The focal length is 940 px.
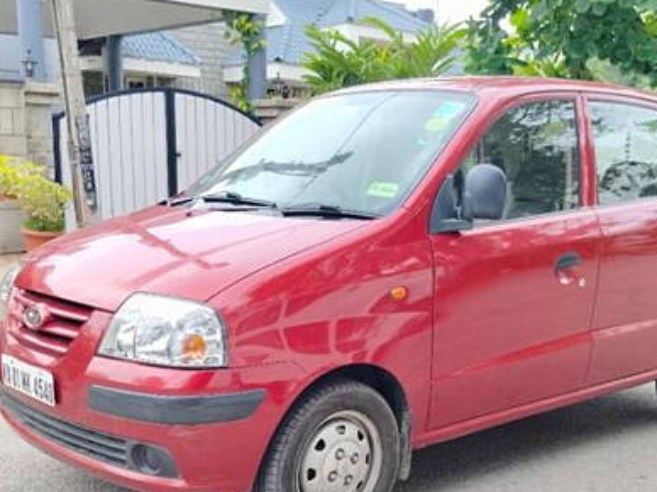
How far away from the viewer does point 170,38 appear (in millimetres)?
22536

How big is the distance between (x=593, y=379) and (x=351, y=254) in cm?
173

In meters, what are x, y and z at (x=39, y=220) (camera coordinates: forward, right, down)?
(9.98, -3.03, -0.26)

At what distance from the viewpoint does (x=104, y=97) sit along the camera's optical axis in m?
9.94

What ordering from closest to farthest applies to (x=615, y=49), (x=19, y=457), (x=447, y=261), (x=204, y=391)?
(x=204, y=391)
(x=447, y=261)
(x=19, y=457)
(x=615, y=49)

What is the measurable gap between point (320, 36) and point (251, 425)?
8.52m

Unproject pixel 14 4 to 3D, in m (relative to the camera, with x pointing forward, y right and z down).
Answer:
(15.96, -5.20, -4.00)

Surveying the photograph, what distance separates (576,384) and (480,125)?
139cm

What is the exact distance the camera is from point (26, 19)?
12.4 m

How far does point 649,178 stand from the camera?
4.97 metres

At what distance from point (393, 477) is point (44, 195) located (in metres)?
7.07

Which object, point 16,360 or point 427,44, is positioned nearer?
point 16,360

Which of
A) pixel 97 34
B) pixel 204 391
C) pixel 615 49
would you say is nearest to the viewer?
pixel 204 391

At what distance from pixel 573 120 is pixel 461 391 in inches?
59.9

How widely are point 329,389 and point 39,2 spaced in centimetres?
1069

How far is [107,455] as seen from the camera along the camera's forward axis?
345 centimetres

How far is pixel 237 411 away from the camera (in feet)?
10.8

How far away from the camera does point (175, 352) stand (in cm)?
327

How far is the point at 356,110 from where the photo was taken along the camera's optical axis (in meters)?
4.57

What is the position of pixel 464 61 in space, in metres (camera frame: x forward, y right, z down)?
(10.70, 1.55, -2.08)

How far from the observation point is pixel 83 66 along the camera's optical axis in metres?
21.7

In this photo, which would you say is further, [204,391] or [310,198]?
[310,198]

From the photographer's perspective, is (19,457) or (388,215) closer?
(388,215)
